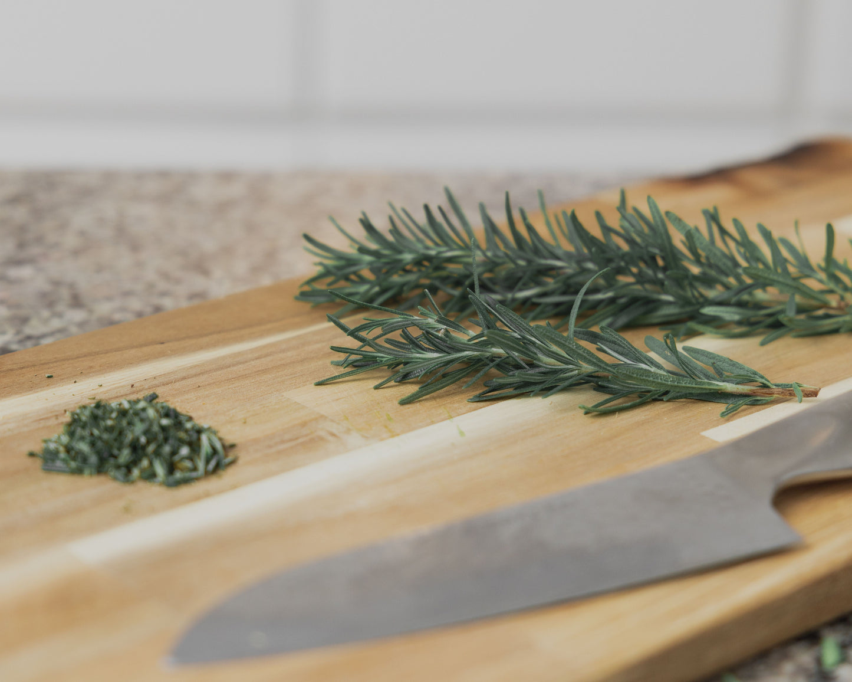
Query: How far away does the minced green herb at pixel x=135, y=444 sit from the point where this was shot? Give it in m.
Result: 0.36 m
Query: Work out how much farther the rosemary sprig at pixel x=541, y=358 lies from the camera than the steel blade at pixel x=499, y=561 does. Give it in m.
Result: 0.07 m
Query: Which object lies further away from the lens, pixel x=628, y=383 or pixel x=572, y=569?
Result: pixel x=628, y=383
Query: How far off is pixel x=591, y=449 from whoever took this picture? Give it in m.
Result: 0.37 m
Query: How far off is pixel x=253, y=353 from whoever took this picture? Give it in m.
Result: 0.43 m
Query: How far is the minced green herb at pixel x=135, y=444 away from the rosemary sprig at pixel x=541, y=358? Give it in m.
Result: 0.12 m
